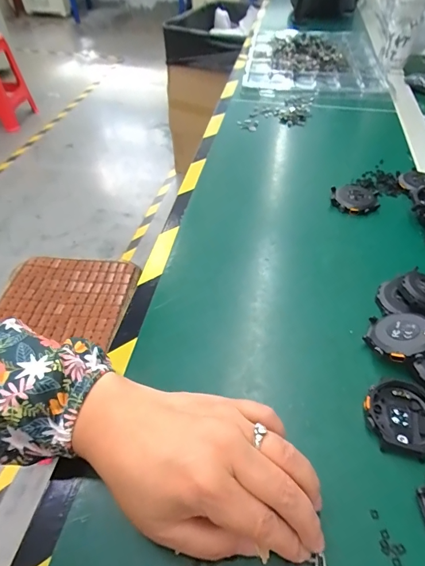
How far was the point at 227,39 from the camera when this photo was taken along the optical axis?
183.5 centimetres

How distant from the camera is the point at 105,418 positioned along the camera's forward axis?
21.6 cm

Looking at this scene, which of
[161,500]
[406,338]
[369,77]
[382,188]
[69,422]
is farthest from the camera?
[369,77]

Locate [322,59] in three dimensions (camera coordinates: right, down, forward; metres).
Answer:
(0.240, -0.488, 0.790)

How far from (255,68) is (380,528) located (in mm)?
847

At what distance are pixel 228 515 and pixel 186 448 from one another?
38mm

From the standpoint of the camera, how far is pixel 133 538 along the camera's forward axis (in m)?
0.211

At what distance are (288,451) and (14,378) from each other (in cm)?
17.3

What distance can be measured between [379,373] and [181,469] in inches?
7.07

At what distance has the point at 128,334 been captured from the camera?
308 mm

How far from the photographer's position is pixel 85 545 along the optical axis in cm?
20.9

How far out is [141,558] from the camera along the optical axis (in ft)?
0.675

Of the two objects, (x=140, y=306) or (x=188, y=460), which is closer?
(x=188, y=460)

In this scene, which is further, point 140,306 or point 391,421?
point 140,306

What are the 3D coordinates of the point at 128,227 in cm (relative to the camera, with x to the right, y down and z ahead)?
(-37.6, -25.2, 162.5)

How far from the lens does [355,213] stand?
16.76 inches

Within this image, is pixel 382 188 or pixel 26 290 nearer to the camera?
pixel 382 188

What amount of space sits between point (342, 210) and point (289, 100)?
34.3 centimetres

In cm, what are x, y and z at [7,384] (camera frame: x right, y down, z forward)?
(-12.7, 6.3, 22.3)

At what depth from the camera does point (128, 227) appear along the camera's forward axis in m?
1.625

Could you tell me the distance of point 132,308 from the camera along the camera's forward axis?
0.329 m

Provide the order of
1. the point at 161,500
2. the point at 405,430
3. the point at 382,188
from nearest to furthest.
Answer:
1. the point at 161,500
2. the point at 405,430
3. the point at 382,188

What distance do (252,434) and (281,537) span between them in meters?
0.052
